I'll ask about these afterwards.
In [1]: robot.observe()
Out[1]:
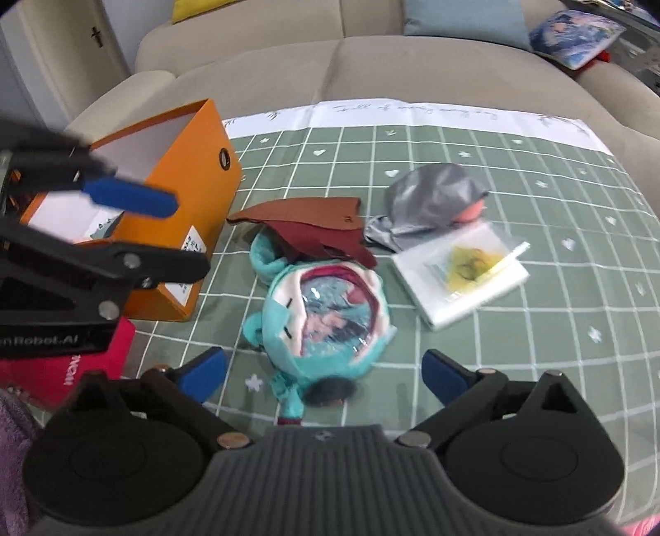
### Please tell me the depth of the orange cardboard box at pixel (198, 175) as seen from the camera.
About 259 mm.

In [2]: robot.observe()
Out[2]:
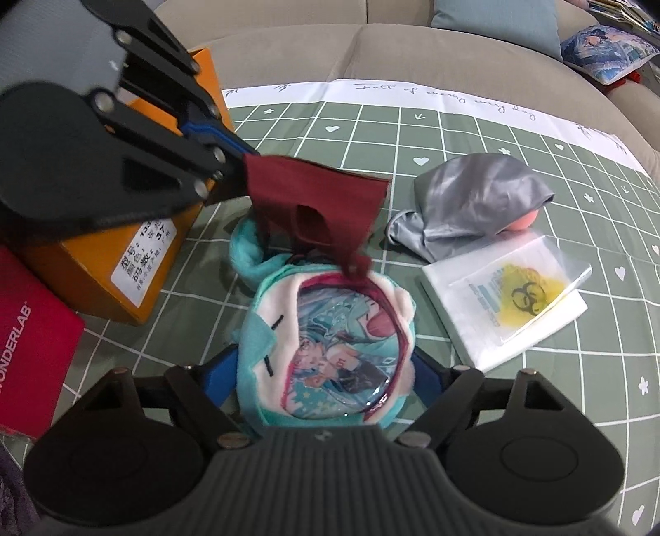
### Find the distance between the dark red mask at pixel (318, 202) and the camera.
About 138 mm.

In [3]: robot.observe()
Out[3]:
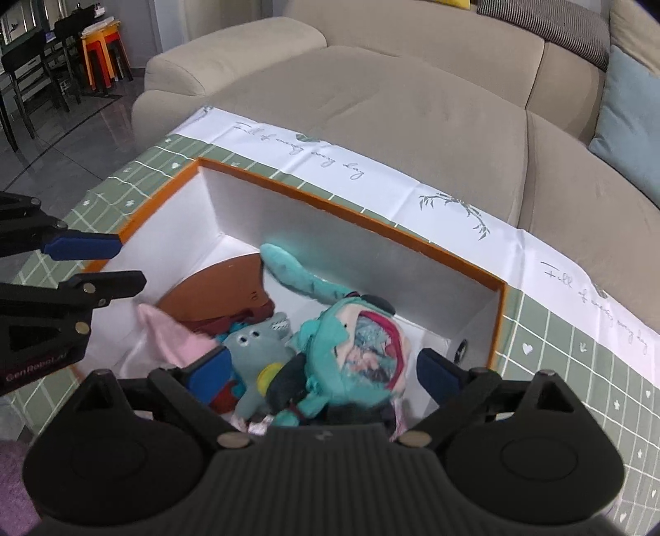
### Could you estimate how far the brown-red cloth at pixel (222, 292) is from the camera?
About 285 mm.

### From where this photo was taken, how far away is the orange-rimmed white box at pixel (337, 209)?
About 221 mm.

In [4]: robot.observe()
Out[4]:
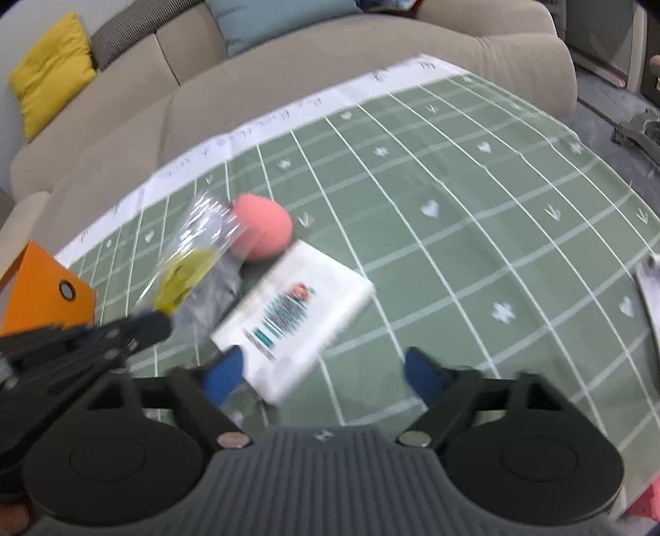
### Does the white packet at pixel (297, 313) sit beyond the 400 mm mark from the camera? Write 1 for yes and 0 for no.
0

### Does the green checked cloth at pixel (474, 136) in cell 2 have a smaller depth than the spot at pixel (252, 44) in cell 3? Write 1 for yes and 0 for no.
1

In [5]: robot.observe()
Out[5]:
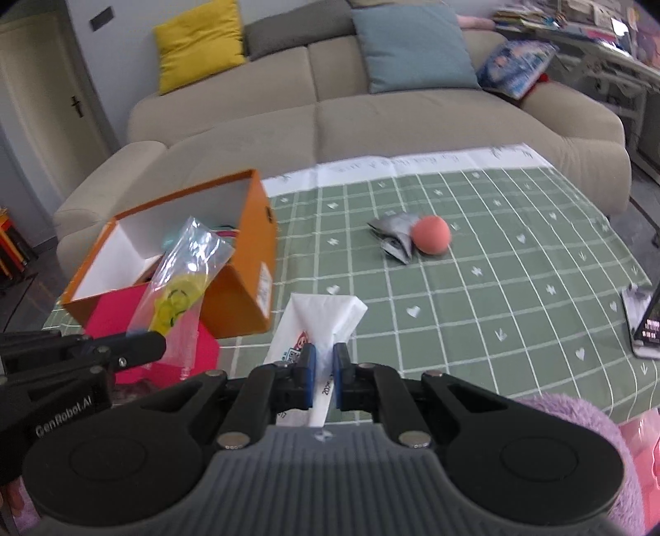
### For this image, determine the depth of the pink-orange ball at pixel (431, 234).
About 367 mm.

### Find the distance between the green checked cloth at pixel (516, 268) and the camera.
About 341 mm.

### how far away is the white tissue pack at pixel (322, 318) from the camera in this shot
About 154 mm.

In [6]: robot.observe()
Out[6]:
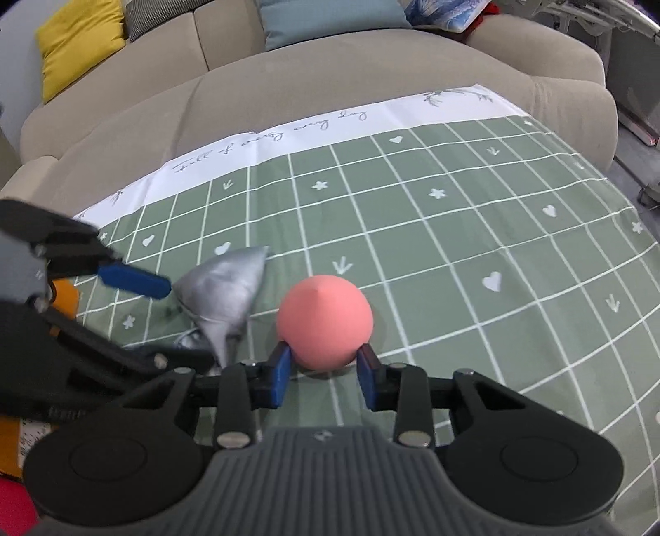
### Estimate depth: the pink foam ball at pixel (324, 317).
About 135 mm.

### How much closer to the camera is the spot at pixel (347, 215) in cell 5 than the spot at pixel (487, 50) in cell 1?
90 mm.

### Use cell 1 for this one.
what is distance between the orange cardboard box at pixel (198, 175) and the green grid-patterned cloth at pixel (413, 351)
About 238 mm.

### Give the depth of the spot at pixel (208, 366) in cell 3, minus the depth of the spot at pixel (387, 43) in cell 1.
-542 mm.

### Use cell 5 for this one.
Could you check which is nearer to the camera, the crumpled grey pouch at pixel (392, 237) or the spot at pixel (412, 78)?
The crumpled grey pouch at pixel (392, 237).

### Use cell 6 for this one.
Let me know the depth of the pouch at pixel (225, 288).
About 187 mm.

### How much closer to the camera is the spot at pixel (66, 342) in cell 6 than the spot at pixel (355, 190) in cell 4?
175 mm.

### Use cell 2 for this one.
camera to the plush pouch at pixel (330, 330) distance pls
About 135 mm.

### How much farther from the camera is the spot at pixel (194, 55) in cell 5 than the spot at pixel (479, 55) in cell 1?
439 mm.

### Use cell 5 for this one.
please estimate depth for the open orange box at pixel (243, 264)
About 306 mm.

